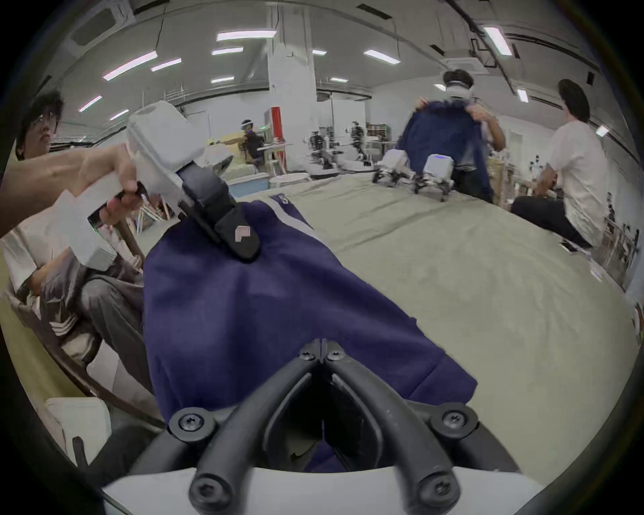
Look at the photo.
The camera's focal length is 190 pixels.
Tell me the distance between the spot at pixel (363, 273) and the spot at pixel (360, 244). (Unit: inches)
3.5
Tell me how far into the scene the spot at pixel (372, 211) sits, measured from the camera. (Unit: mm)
521
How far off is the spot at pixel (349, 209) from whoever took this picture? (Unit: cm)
54.1
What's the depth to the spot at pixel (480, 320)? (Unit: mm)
188
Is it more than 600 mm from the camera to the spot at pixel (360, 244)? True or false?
false
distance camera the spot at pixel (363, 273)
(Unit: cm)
29.6
